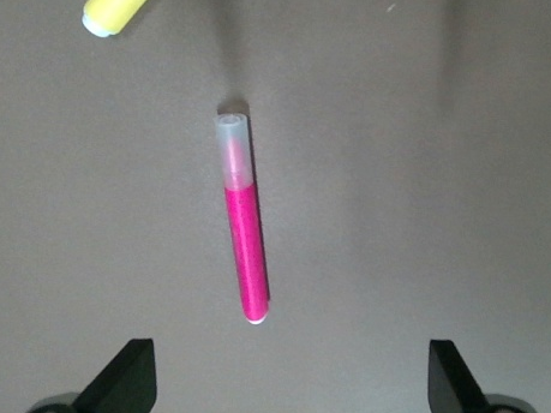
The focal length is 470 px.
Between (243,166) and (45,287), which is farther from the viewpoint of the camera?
(45,287)

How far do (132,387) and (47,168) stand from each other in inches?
5.92

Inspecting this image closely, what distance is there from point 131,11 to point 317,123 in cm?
9.4

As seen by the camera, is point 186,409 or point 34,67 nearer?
point 34,67

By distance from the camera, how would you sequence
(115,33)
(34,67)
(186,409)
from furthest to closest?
(186,409) > (34,67) > (115,33)

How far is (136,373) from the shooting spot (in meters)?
0.14

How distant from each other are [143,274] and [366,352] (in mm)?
156

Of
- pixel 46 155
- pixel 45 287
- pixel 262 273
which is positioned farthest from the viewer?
pixel 45 287

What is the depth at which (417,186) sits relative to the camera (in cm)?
24.2

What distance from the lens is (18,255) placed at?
282mm

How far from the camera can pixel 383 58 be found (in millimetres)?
206

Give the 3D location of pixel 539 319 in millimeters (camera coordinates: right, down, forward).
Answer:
(175, 75, 294)

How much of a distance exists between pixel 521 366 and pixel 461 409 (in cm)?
25.5

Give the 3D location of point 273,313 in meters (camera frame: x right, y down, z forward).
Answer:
(-0.001, 0.068, 0.301)

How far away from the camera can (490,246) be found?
0.860ft

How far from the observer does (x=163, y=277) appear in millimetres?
287

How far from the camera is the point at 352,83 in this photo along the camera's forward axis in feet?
0.70

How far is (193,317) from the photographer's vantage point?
30.5cm

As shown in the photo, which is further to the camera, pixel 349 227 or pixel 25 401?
pixel 25 401

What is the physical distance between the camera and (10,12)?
20.5cm

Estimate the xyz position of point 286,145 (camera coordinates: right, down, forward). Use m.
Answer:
(0.006, -0.031, 0.234)

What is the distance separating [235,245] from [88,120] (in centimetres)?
9.8

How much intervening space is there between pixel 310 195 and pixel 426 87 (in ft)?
0.27
